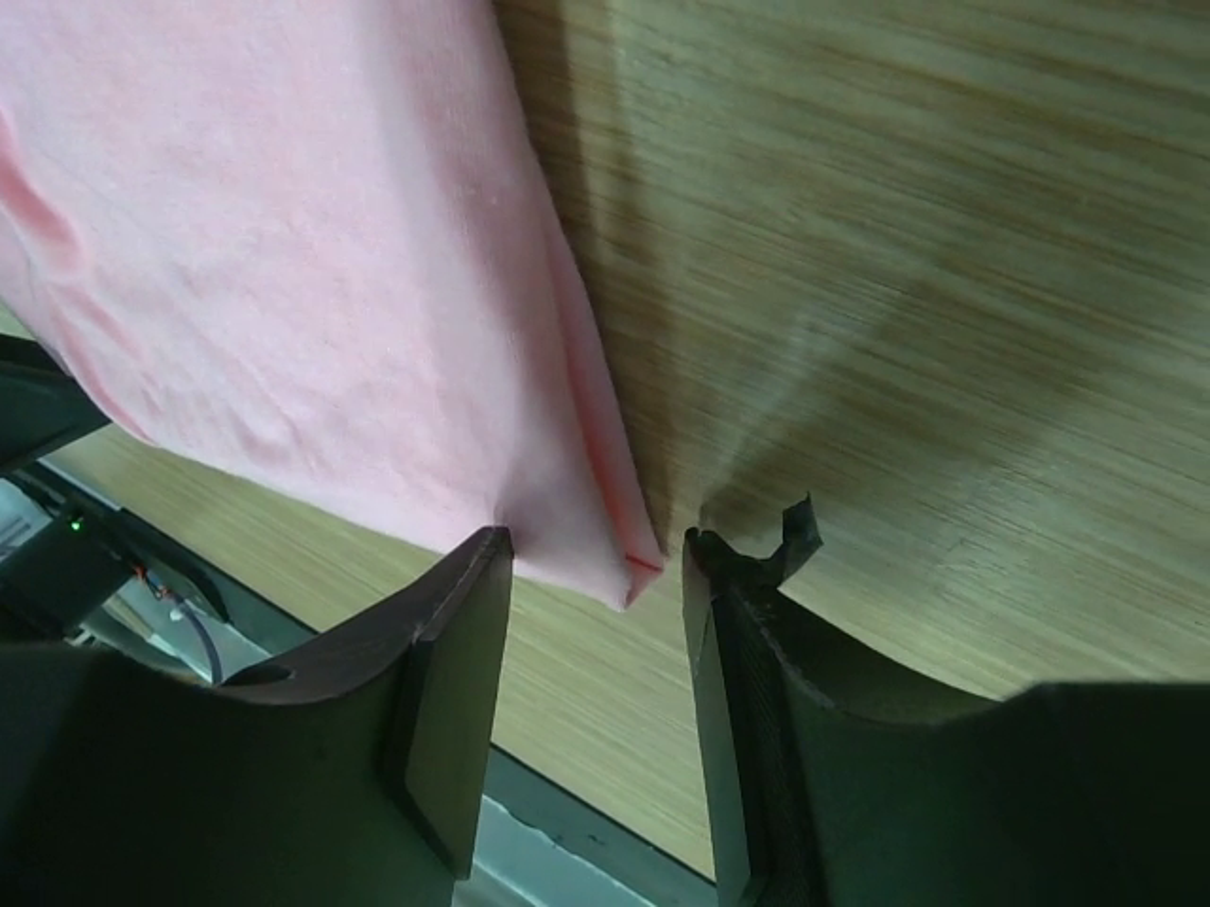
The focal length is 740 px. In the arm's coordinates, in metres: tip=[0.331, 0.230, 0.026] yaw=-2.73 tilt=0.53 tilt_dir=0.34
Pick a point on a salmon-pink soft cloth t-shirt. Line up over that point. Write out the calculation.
Salmon-pink soft cloth t-shirt: pixel (284, 240)
Where the gripper would land: (594, 542)
Error right in the image ≈ -0.063 m
Error up in the image ≈ 0.050 m
Image right, in the arm's axes = (cos(yaw), sin(yaw)) = (cos(-2.73), sin(-2.73)) = (-0.916, -0.400)
Image up, in the arm's axes = (-sin(yaw), cos(yaw)) = (0.400, -0.916)
Move = error right × image right + error up × image up = -0.063 × (-0.916, -0.400) + 0.050 × (0.400, -0.916) = (0.078, -0.021) m
Target = tip + move = (0.331, 0.230) + (0.078, -0.021) = (0.409, 0.209) m
Length of the move = √(0.078² + (-0.021)²) = 0.081 m
Lined up before moving (within 0.02 m)? 0.081 ≥ 0.02, so no
